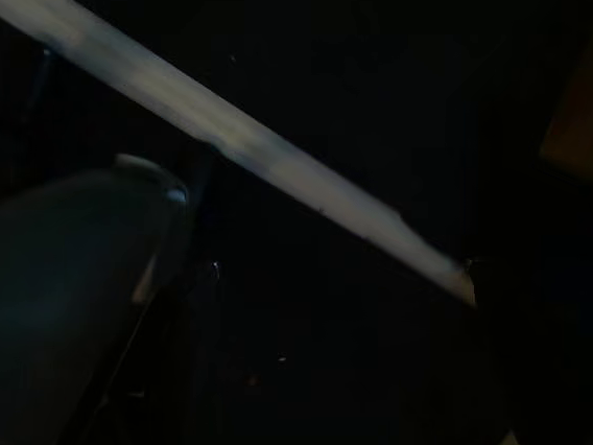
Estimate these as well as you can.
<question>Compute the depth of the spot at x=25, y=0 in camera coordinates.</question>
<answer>541 millimetres.</answer>
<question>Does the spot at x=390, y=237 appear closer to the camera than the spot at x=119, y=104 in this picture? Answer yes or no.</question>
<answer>No.</answer>
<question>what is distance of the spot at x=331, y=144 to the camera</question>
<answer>611 millimetres.</answer>
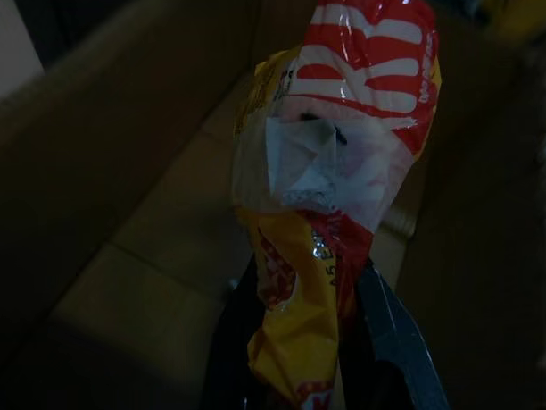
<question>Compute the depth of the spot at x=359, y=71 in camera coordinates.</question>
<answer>76 millimetres.</answer>
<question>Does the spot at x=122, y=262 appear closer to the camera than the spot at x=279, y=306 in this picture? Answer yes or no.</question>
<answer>No.</answer>
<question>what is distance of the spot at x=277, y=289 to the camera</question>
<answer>66 millimetres.</answer>
